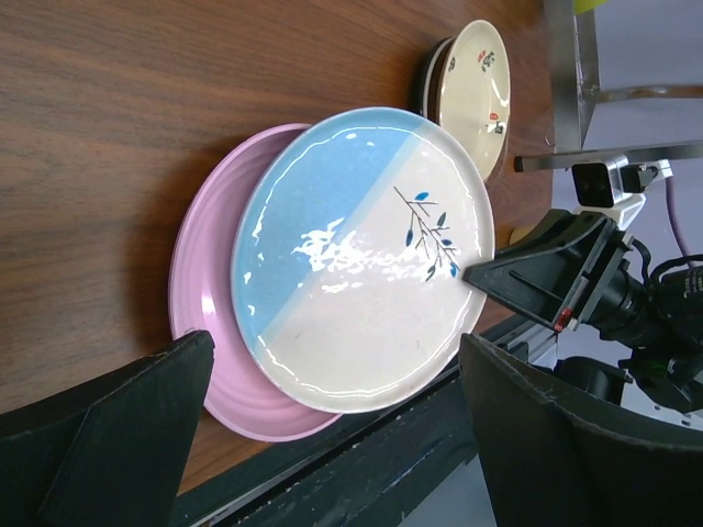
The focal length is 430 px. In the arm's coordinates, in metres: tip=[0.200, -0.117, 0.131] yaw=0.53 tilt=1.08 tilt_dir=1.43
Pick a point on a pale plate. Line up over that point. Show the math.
Pale plate: pixel (365, 222)
Going straight down, the gripper lands at: (185, 304)
Error right in the image ≈ 0.119 m
Error up in the image ≈ 0.044 m
Image right, in the arm's axes = (cos(yaw), sin(yaw)) = (cos(0.53), sin(0.53)) = (0.863, 0.506)
Image up, in the arm's axes = (-sin(yaw), cos(yaw)) = (-0.506, 0.863)
Move = error right × image right + error up × image up = 0.119 × (0.863, 0.506) + 0.044 × (-0.506, 0.863) = (0.080, 0.098) m
Goal = tip + move = (0.200, -0.117) + (0.080, 0.098) = (0.280, -0.019) m
Distance to move = √(0.080² + 0.098²) = 0.127 m
Lined up before the move (within 0.02 m)? 0.127 ≥ 0.02, so no
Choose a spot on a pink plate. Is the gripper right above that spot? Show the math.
Pink plate: pixel (243, 400)
Going straight down, the gripper lands at: (185, 304)
Error right in the image ≈ 0.038 m
Error up in the image ≈ -0.063 m
Image right, in the arm's axes = (cos(yaw), sin(yaw)) = (cos(0.53), sin(0.53)) = (0.863, 0.506)
Image up, in the arm's axes = (-sin(yaw), cos(yaw)) = (-0.506, 0.863)
Move = error right × image right + error up × image up = 0.038 × (0.863, 0.506) + (-0.063) × (-0.506, 0.863) = (0.065, -0.035) m
Goal = tip + move = (0.200, -0.117) + (0.065, -0.035) = (0.265, -0.152) m
Distance to move = √(0.065² + (-0.035)²) = 0.074 m
Lined up (within 0.02 m)? 0.074 ≥ 0.02, so no
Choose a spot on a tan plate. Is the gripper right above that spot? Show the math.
Tan plate: pixel (475, 82)
Going straight down, the gripper lands at: (185, 304)
Error right in the image ≈ 0.307 m
Error up in the image ≈ 0.188 m
Image right, in the arm's axes = (cos(yaw), sin(yaw)) = (cos(0.53), sin(0.53)) = (0.863, 0.506)
Image up, in the arm's axes = (-sin(yaw), cos(yaw)) = (-0.506, 0.863)
Move = error right × image right + error up × image up = 0.307 × (0.863, 0.506) + 0.188 × (-0.506, 0.863) = (0.170, 0.318) m
Goal = tip + move = (0.200, -0.117) + (0.170, 0.318) = (0.370, 0.201) m
Distance to move = √(0.170² + 0.318²) = 0.361 m
Lined up (within 0.02 m)? 0.361 ≥ 0.02, so no
